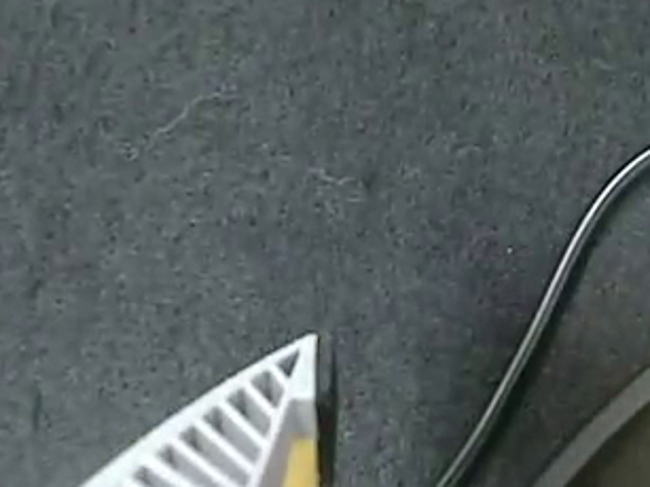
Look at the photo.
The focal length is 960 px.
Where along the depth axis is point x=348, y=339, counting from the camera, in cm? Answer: 16.4 cm.
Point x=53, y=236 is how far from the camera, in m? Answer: 0.173 m.
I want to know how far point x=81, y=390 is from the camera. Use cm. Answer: 17.0 cm.
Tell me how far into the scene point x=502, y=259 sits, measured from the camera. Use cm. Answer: 16.2 cm.
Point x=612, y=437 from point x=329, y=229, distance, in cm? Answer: 5.8 cm.
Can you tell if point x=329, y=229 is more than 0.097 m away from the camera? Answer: Yes.
